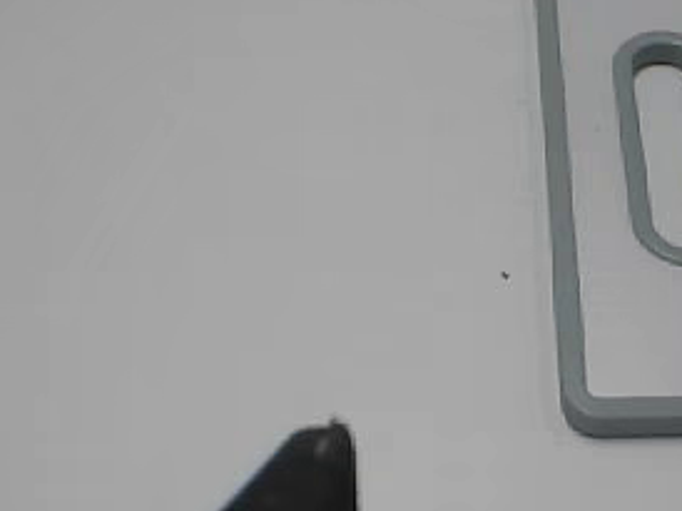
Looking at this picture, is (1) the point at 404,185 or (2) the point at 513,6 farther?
(2) the point at 513,6

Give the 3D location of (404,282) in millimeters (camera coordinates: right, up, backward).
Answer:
(21, -9, -406)

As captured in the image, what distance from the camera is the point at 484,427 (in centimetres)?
37.2

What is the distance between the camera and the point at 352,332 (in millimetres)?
397

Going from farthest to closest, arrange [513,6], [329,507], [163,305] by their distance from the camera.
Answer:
[513,6] > [163,305] > [329,507]

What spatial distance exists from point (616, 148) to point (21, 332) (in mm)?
207

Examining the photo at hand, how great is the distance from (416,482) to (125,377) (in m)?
0.098

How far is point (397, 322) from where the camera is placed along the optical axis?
1.304 ft

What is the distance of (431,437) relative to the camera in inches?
14.63

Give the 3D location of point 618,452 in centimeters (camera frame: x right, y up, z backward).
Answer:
(8.3, -5.9, -36.2)

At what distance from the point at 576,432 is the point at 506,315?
1.85 inches

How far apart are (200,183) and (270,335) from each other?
2.79 inches

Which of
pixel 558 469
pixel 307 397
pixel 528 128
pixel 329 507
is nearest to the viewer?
pixel 329 507

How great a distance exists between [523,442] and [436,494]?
0.031m

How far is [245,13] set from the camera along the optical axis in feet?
1.612

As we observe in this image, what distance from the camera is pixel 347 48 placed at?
0.475 metres

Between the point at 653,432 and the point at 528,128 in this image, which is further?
the point at 528,128

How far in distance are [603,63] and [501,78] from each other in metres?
0.039

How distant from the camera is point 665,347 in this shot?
0.374m

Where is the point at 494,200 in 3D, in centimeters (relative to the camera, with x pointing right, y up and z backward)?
(5.3, 1.9, -42.3)

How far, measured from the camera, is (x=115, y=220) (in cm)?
43.4

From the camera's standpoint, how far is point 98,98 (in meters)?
0.470

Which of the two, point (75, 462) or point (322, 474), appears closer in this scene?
point (322, 474)
